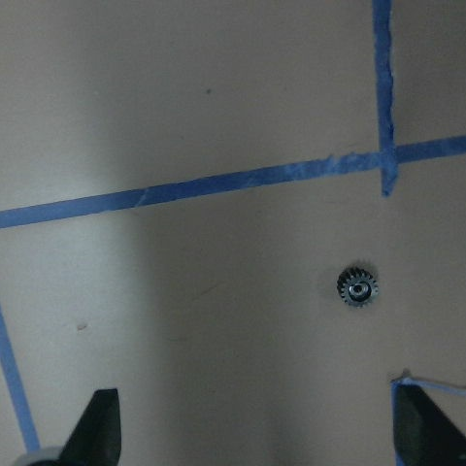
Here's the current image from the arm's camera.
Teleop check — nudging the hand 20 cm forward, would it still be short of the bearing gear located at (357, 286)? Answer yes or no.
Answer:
No
